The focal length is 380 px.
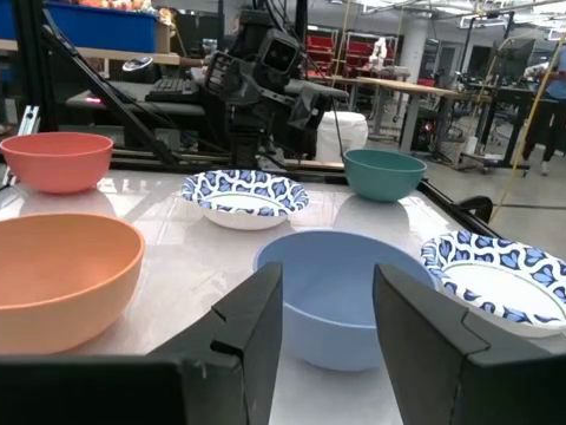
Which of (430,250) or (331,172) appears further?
(331,172)

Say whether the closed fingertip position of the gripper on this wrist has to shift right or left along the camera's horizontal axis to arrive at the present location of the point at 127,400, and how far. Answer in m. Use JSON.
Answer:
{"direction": "left", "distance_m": 0.027}

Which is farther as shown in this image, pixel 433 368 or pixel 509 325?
pixel 509 325

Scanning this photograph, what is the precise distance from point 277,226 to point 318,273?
0.695 feet

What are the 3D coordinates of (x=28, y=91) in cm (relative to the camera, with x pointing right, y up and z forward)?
(-45.8, 21.8, 69.1)

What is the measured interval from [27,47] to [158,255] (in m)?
0.485

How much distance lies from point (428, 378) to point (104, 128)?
0.981 metres

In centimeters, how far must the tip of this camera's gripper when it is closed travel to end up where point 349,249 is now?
26.6

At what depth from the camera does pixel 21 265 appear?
334mm

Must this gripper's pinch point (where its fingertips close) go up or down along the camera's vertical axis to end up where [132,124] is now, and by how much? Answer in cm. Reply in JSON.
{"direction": "up", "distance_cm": 18.7}

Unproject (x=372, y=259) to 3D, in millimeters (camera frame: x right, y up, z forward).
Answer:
(84, -44, 360)

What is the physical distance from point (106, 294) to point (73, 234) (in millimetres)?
110

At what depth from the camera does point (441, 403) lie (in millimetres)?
65

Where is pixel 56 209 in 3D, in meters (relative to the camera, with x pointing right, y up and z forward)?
(-0.330, 0.004, 0.557)

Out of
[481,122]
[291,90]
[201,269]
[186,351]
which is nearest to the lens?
[186,351]

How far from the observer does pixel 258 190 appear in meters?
0.619

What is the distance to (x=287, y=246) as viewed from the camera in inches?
14.03

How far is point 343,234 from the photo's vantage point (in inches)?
14.70

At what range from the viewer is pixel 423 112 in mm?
4329

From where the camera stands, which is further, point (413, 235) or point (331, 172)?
point (331, 172)

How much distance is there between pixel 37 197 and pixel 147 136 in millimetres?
228

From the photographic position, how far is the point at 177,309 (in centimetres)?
36.9

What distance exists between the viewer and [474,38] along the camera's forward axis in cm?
423.1

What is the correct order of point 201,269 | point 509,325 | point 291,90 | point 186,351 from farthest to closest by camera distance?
point 291,90
point 201,269
point 509,325
point 186,351

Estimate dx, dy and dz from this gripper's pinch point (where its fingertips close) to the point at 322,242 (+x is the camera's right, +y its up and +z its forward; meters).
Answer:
(0.026, -0.010, 0.263)

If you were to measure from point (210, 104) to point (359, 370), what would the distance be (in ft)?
3.122

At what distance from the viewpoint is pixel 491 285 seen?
1.439 ft
